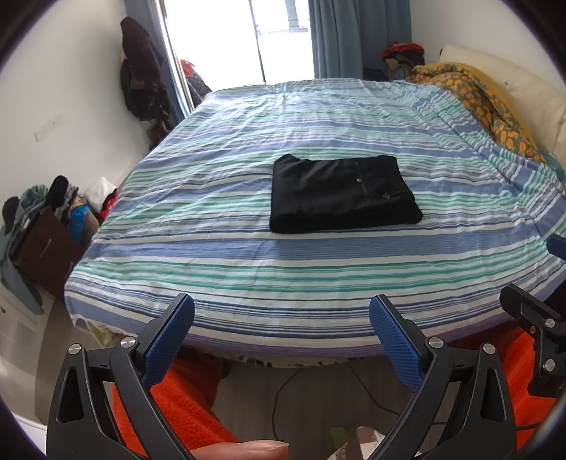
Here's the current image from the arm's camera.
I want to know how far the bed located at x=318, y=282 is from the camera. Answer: about 33.3 cm
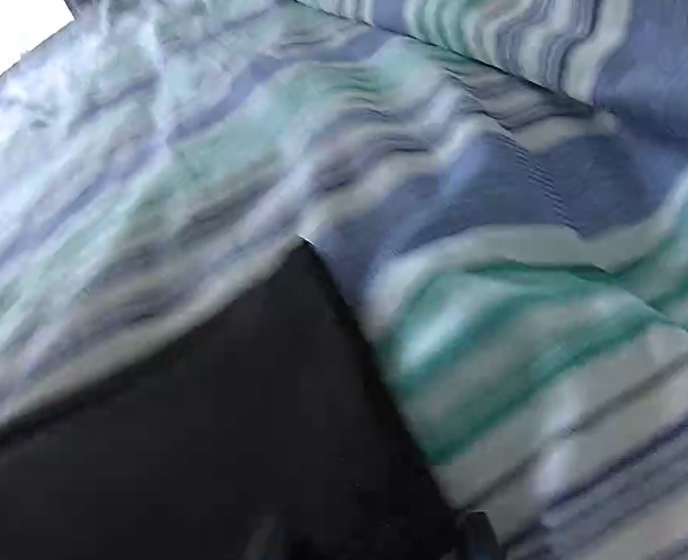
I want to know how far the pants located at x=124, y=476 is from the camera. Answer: about 15.6 cm
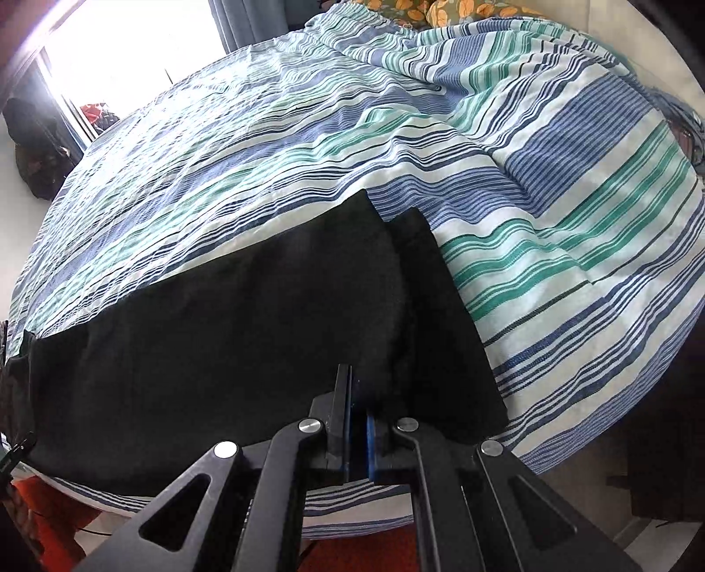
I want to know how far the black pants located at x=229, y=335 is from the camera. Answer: about 14.0 cm
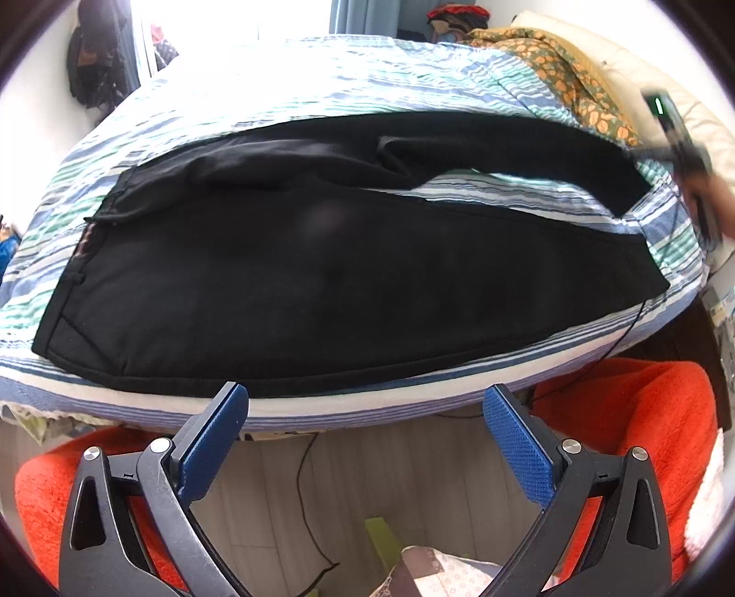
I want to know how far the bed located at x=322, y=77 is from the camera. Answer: about 55.7 cm
